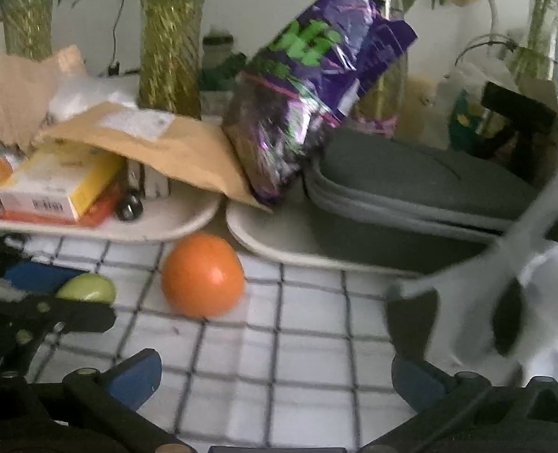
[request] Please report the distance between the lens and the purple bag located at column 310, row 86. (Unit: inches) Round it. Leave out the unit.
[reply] 11
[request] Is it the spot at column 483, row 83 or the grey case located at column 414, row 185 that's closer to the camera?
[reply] grey case located at column 414, row 185
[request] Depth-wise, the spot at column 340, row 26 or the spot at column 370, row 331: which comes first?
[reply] spot at column 370, row 331
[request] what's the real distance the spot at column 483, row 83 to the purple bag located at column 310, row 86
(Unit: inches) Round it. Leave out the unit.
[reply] 8
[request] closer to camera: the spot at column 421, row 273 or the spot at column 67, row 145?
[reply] spot at column 421, row 273
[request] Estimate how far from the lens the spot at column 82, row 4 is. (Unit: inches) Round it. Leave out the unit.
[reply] 29
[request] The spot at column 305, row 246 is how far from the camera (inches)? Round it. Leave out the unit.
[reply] 10
